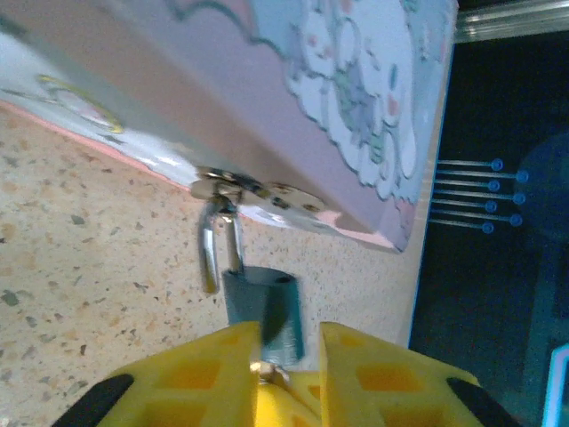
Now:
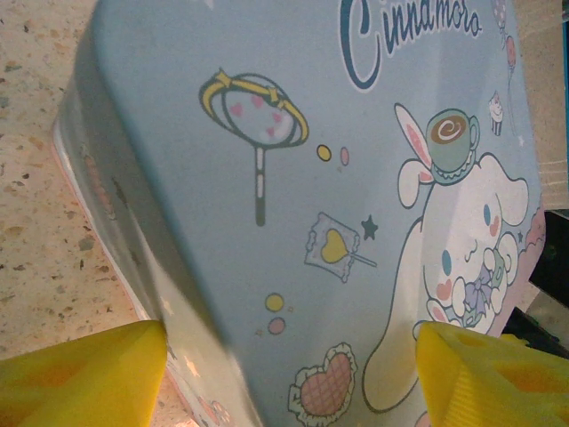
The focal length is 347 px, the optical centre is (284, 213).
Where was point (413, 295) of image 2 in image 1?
moved
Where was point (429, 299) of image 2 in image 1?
moved
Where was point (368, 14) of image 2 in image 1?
out of view
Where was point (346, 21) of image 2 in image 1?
out of view
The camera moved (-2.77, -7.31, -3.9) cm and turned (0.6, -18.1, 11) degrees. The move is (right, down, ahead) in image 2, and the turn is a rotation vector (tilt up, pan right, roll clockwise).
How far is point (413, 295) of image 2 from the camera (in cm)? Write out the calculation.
Same point in image 1: it moved, so can't triangulate
Estimated depth ~ 9.3 cm
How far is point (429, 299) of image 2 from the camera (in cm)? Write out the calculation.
Same point in image 1: it moved, so can't triangulate
Estimated depth ~ 9.8 cm
